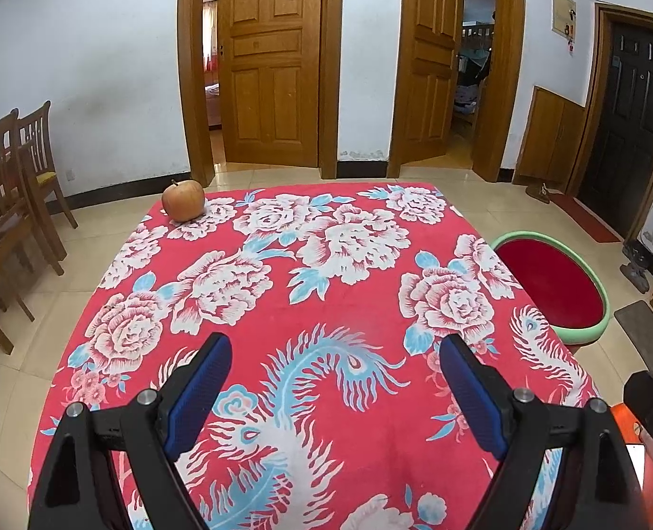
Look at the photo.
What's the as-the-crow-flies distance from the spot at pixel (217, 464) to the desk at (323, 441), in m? 0.081 m.
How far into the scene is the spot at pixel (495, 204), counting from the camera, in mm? 1703 mm.
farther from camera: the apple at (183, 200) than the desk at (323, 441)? Yes.
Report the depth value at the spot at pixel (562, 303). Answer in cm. 42.2 cm.
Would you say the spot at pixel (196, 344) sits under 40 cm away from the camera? Yes.
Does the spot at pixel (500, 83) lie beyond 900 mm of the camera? Yes.
